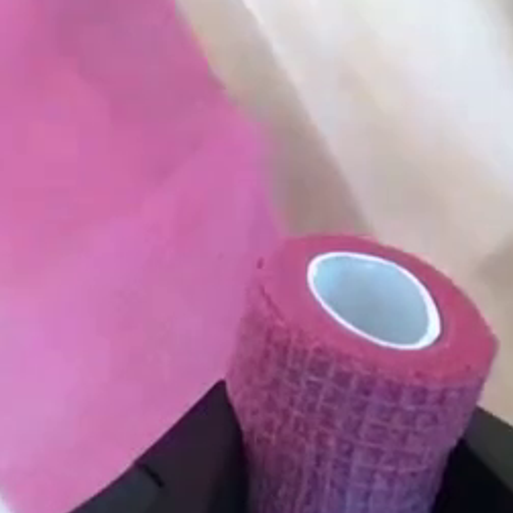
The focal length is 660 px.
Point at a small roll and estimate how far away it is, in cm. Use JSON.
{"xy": [359, 416], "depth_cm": 7.1}
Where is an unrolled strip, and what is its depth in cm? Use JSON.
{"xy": [29, 192], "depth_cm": 17.7}
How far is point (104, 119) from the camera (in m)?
0.17
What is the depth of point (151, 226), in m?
0.18
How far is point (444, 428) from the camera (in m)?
0.07
